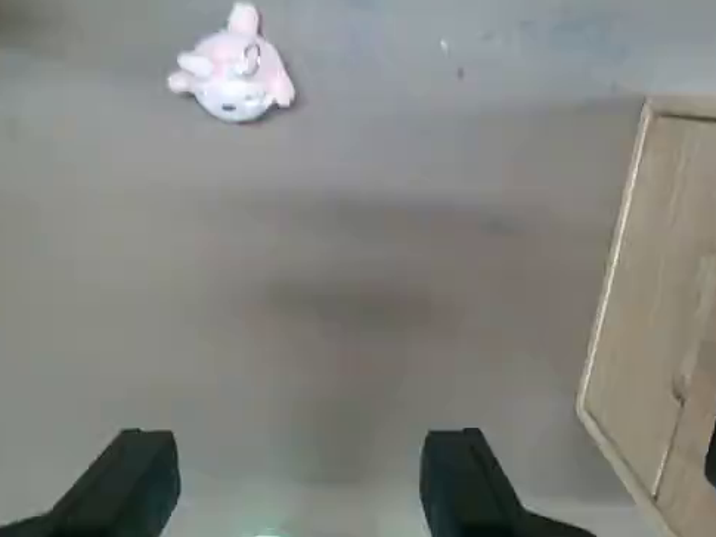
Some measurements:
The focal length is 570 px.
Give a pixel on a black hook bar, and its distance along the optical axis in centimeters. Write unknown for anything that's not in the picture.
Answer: unknown
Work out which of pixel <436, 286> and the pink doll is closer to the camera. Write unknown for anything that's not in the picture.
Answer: The pink doll.
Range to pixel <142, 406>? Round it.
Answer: Around 63 cm.
